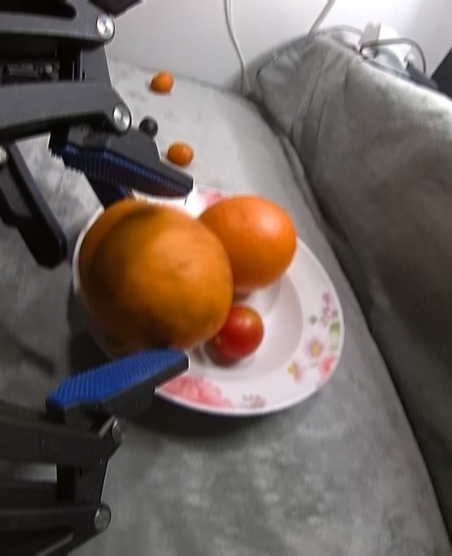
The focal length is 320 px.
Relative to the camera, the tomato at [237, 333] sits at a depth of 0.18 meters.
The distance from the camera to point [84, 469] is 0.07 meters.
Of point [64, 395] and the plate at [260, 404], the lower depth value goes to point [64, 395].
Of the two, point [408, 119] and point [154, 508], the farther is point [408, 119].
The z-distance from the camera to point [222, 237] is 0.19 meters.
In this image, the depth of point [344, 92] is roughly 0.34 meters.
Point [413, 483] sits 0.17 meters from the camera.
